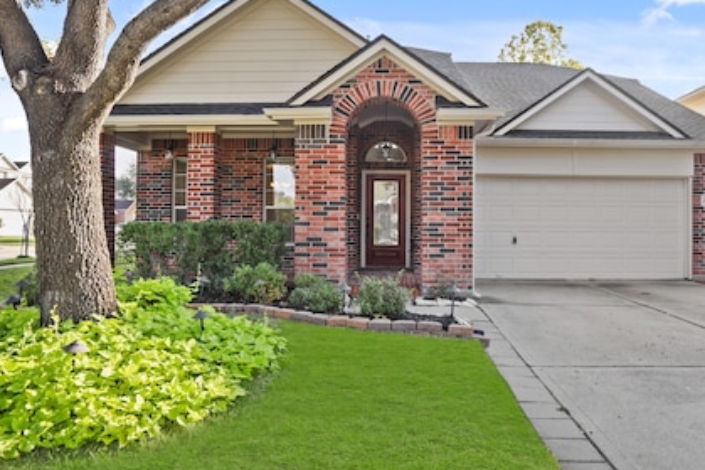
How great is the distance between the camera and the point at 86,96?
528 cm

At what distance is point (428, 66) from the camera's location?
9.34 metres

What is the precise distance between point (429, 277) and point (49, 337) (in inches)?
243

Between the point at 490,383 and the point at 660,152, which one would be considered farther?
the point at 660,152

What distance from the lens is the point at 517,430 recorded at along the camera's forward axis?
3.68 m

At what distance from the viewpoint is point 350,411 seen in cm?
403

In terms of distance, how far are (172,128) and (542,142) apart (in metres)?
8.12

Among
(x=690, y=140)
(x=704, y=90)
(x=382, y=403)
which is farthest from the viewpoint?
(x=704, y=90)

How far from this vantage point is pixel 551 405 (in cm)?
430

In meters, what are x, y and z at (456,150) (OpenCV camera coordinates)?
(1.91, -1.53, 9.46)

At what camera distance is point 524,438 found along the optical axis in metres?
3.54

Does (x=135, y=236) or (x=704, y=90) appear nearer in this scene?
(x=135, y=236)

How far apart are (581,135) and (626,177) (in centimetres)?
148

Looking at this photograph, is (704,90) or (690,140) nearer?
(690,140)

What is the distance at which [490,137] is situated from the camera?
11.6 meters

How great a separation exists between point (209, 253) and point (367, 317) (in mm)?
3729

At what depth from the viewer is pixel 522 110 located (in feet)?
40.6

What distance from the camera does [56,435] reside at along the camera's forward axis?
356 centimetres

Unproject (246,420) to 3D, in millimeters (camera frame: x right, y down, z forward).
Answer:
(-754, 1338, 3918)

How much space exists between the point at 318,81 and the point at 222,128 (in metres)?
2.94

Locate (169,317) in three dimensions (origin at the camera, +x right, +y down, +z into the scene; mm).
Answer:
(-1929, 873, 5792)

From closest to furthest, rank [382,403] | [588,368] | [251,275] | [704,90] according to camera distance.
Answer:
[382,403]
[588,368]
[251,275]
[704,90]

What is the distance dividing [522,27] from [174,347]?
27988 millimetres
